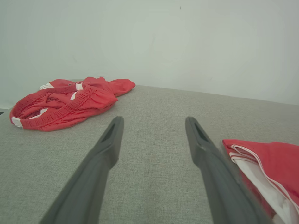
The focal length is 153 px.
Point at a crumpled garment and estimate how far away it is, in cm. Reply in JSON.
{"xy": [73, 102], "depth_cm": 28.9}
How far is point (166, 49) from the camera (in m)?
0.617
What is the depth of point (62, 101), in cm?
31.0
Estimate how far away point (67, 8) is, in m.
0.557
